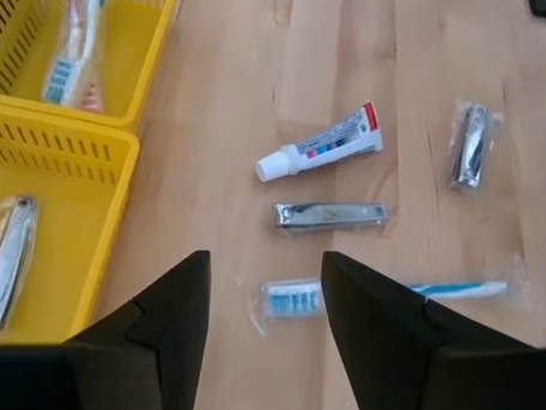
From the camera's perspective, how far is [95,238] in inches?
9.12

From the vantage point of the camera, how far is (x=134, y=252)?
0.776 ft

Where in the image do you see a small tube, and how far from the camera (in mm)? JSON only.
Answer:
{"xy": [321, 141], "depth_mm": 267}

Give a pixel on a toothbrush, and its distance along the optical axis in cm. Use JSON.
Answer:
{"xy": [459, 291], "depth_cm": 26.2}

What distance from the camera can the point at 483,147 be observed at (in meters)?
0.310

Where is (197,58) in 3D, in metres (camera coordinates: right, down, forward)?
(-0.059, -0.114, 0.297)

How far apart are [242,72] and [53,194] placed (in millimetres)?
164

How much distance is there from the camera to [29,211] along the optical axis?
0.223 metres

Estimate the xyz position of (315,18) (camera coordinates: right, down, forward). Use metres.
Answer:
(0.035, -0.158, 0.335)

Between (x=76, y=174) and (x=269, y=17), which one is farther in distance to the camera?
(x=269, y=17)

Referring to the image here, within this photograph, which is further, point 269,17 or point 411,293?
point 269,17

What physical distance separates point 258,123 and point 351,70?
95mm

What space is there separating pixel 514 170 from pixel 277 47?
207mm

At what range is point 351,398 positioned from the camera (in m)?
0.233

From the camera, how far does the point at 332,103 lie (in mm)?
307

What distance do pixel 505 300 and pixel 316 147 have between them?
16.3 centimetres

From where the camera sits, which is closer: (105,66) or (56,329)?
(56,329)

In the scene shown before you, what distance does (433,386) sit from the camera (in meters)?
0.060

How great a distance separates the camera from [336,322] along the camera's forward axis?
9.6 cm
